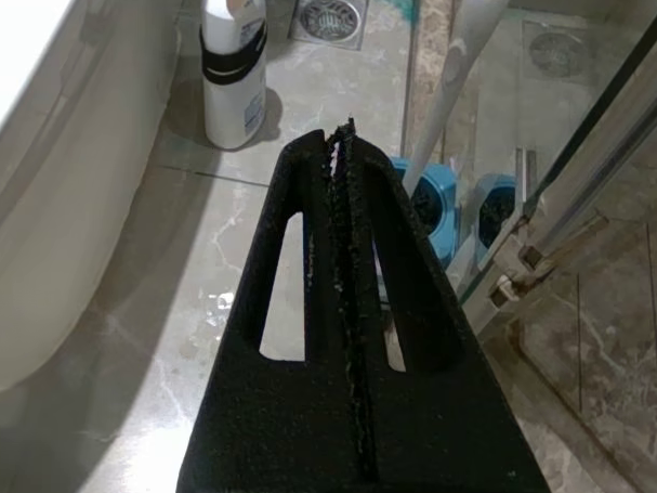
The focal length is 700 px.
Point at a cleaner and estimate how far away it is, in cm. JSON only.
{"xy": [232, 11], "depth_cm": 65.4}
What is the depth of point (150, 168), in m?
0.834
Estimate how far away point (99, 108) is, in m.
0.667
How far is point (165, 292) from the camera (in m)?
0.758
